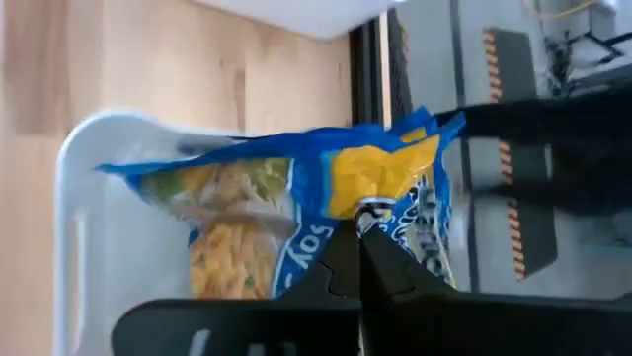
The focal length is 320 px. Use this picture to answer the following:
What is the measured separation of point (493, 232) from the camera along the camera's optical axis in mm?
1862

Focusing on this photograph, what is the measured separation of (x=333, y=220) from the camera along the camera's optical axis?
0.100 meters

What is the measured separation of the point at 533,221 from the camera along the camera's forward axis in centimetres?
207.3

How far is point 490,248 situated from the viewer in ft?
6.036

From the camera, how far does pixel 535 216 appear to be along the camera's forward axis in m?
2.090

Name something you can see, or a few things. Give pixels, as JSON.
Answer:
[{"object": "blue-and-yellow Maruchan packet", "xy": [297, 212]}]

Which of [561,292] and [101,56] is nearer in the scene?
[101,56]

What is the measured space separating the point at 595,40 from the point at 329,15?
302.8cm

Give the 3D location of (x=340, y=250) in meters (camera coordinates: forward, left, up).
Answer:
(0.079, -0.005, -0.018)

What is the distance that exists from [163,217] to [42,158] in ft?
0.233

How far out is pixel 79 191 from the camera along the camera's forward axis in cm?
18.4

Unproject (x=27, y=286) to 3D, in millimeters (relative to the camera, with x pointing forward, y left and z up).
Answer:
(172, 161, -58)

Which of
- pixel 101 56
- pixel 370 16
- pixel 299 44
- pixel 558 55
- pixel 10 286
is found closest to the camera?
pixel 10 286

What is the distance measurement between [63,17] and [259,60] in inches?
4.70

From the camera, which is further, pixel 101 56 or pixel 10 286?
pixel 101 56

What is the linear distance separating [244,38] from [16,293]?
210mm

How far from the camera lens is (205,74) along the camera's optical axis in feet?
0.736

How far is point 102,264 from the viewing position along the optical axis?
18.8 centimetres
